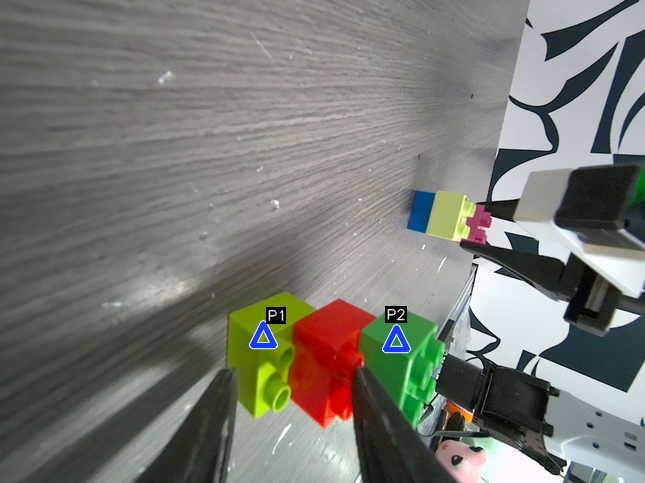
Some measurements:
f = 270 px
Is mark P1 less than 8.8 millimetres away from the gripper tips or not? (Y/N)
N
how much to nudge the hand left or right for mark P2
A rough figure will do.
38 millimetres to the right
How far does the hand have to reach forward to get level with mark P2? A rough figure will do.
7 millimetres
